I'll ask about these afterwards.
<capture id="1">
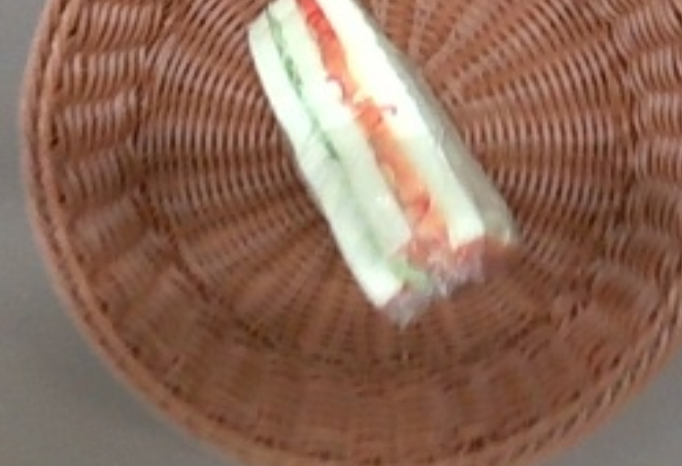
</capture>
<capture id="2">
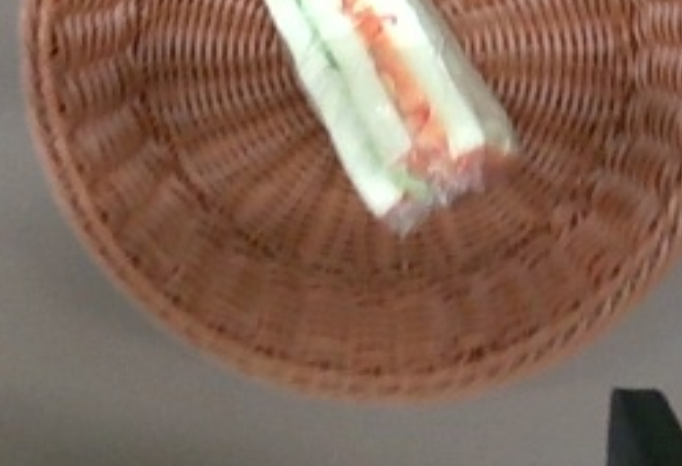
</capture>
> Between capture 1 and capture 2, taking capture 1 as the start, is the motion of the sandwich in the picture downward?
No
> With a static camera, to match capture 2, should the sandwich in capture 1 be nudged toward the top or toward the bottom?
Toward the top
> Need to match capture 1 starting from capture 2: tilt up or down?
Up
